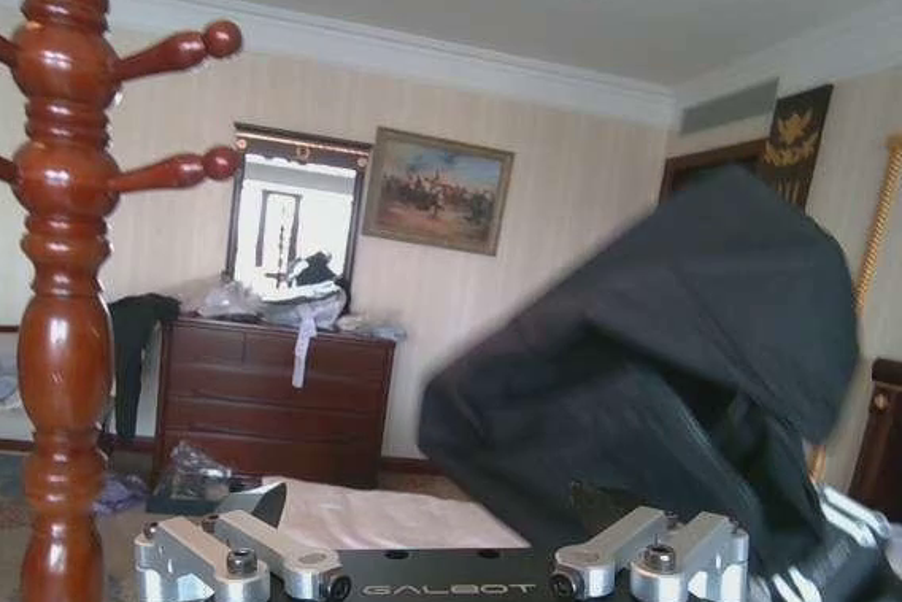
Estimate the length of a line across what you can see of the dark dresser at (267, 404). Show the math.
True size ≈ 113.6 cm
Opposite edges: (159, 392), (384, 417)
Size in the image = √((384 - 159)² + (417 - 392)²) = 226 px
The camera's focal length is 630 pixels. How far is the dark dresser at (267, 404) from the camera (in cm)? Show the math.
Distance = focal length · true size / size in the image = 630 · 113.6 / 226 = 316.7 cm
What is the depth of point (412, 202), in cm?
360.5
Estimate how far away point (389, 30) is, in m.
3.390
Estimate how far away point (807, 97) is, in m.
2.718
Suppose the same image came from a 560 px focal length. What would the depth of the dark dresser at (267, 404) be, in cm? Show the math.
Distance = focal length · true size / size in the image = 560 · 113.6 / 226 = 281.5 cm
